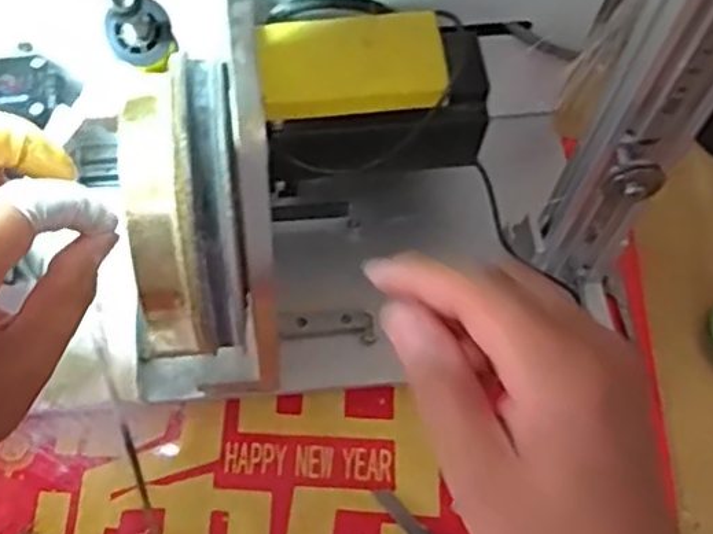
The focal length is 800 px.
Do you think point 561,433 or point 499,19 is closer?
point 561,433

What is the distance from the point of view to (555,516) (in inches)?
9.98

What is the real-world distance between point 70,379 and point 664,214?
1.279 ft

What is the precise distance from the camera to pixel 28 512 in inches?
15.96

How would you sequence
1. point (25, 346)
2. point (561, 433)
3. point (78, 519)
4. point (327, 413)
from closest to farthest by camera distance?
1. point (561, 433)
2. point (25, 346)
3. point (78, 519)
4. point (327, 413)

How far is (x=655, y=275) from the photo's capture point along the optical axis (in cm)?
53.2

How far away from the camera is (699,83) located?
33.4 centimetres

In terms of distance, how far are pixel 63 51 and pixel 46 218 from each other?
195 millimetres

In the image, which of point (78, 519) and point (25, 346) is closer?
point (25, 346)

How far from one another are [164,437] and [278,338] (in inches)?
3.34

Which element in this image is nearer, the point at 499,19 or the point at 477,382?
the point at 477,382

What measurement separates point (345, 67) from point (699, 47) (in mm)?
148

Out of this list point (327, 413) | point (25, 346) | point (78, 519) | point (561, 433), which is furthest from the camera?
point (327, 413)

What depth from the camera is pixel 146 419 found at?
43.4 cm

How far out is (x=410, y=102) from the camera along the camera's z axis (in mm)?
383

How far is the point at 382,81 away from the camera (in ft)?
1.249

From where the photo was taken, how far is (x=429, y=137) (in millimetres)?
431

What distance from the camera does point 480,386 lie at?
266 mm

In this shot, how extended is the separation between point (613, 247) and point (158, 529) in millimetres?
285

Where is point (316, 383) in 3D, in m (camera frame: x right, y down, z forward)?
(-0.024, 0.068, 0.449)

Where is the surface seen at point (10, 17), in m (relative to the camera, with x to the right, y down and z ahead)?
(-0.180, -0.128, 0.411)

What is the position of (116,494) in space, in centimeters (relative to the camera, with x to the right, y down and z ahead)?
(-13.1, 12.4, 41.2)

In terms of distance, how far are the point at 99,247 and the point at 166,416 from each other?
16.3 centimetres
